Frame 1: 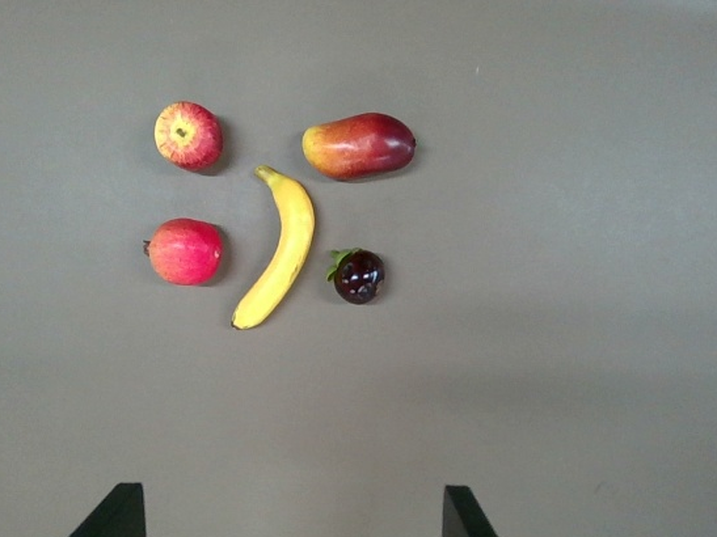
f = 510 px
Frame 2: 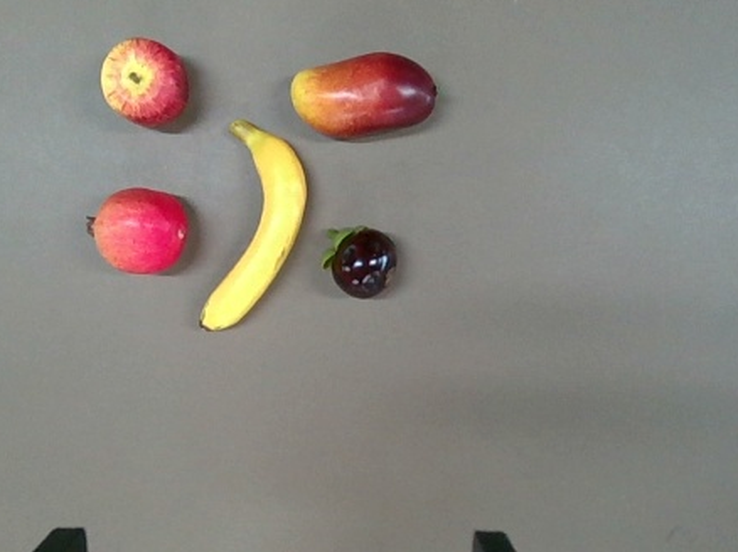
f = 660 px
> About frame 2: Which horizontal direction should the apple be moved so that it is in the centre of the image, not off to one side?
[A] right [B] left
[A] right
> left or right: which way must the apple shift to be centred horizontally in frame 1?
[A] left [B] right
[B] right
